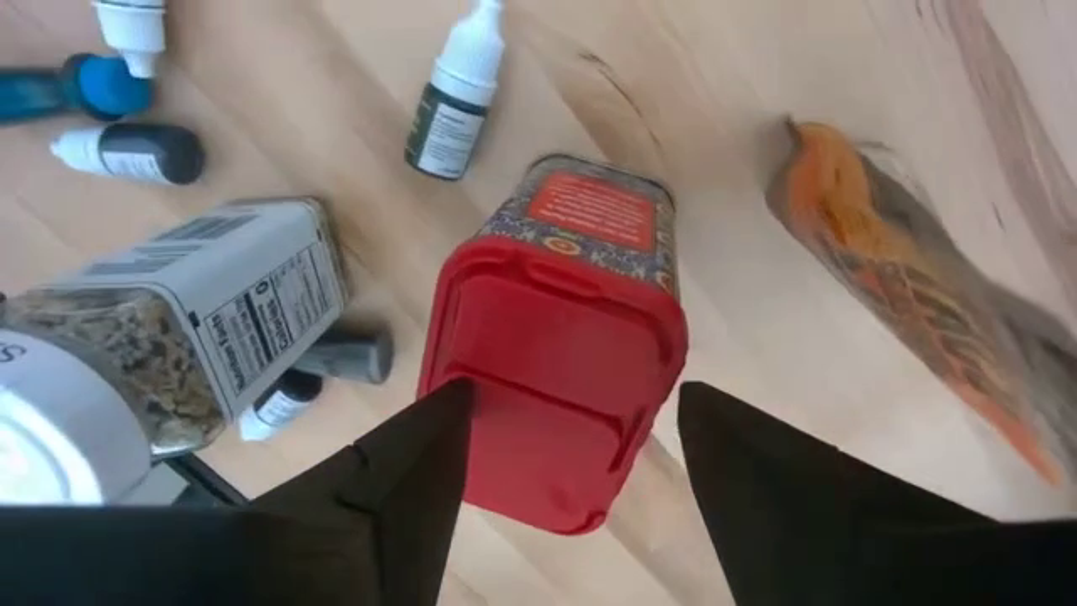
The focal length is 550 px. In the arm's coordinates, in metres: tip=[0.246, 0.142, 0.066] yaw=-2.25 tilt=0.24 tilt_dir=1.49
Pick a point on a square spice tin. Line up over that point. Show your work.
Square spice tin: at (562, 394)
Where the gripper would land: (587, 397)
Error right in the picture ≈ -0.005 m
Error up in the picture ≈ 0.000 m
Picture right, in the arm's axes = (cos(yaw), sin(yaw)) = (cos(-2.25), sin(-2.25)) = (-0.628, -0.778)
Picture up, in the arm's axes = (-sin(yaw), cos(yaw)) = (0.778, -0.628)
Move = error right * picture right + error up * picture up = -0.005 * (-0.628, -0.778) + 0.000 * (0.778, -0.628) = (0.003, 0.004) m
New position = tip + move = (0.246, 0.142) + (0.003, 0.004) = (0.249, 0.146) m
Distance to move = sqrt(0.003^2 + 0.004^2) = 0.005 m
Lined up to begin with (within 0.02 m)? 0.005 < 0.02, so yes
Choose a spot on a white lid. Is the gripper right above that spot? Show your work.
White lid: at (64, 425)
Where the gripper would land: (587, 397)
Error right in the picture ≈ -0.095 m
Error up in the picture ≈ 0.000 m
Picture right, in the arm's axes = (cos(yaw), sin(yaw)) = (cos(-2.25), sin(-2.25)) = (-0.628, -0.778)
Picture up, in the arm's axes = (-sin(yaw), cos(yaw)) = (0.778, -0.628)
Move = error right * picture right + error up * picture up = -0.095 * (-0.628, -0.778) + 0.000 * (0.778, -0.628) = (0.060, 0.074) m
New position = tip + move = (0.246, 0.142) + (0.060, 0.074) = (0.306, 0.216) m
Distance to move = sqrt(0.060^2 + 0.074^2) = 0.095 m
Lined up (within 0.02 m)? 0.095 >= 0.02, so no
